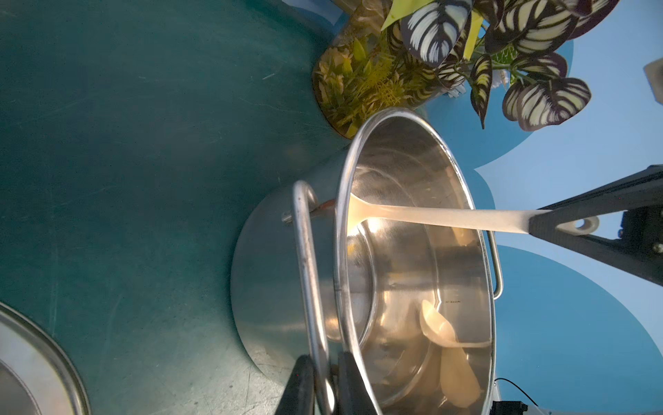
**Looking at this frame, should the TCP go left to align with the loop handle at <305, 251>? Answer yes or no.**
yes

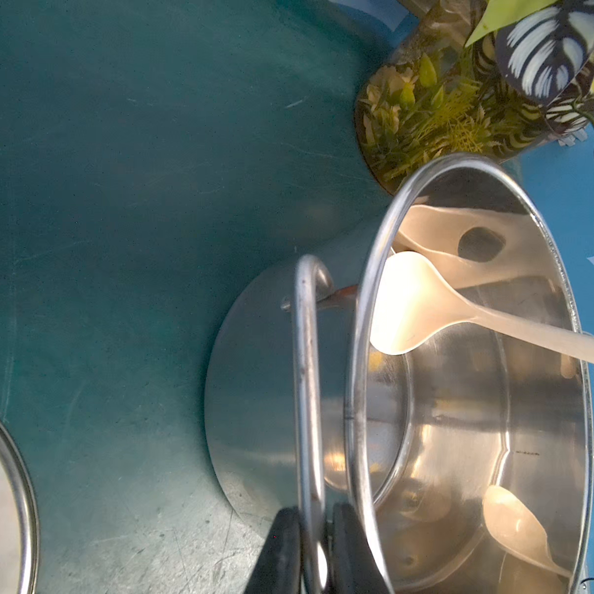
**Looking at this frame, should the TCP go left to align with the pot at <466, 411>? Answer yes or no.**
no

